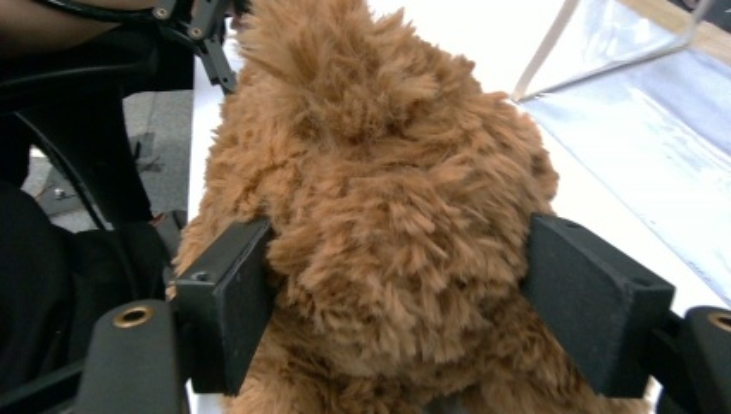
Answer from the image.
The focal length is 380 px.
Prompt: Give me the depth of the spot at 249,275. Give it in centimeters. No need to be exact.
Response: It's roughly 8 cm from the lens.

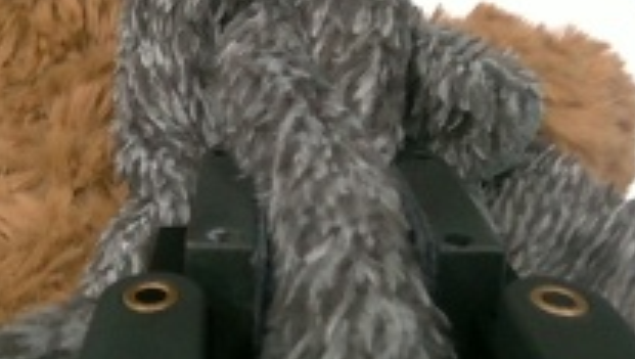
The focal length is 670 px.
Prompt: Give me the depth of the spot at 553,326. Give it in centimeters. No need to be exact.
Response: It's roughly 7 cm from the lens.

